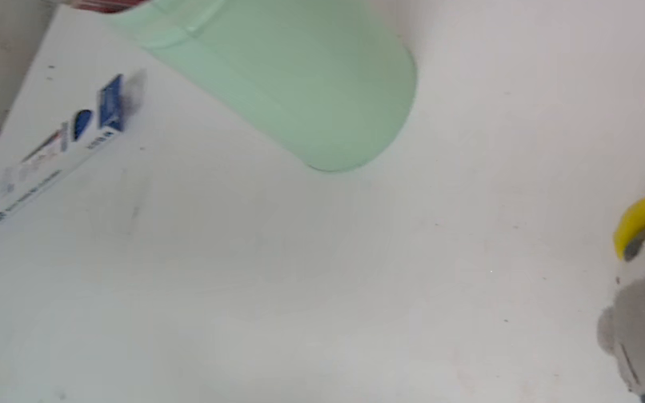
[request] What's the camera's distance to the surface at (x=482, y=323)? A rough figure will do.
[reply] ~27 centimeters
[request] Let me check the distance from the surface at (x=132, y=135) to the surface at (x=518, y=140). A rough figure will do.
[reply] ~37 centimeters
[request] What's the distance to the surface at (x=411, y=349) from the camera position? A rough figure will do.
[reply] ~29 centimeters
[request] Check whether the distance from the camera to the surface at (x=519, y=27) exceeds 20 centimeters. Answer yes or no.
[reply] yes
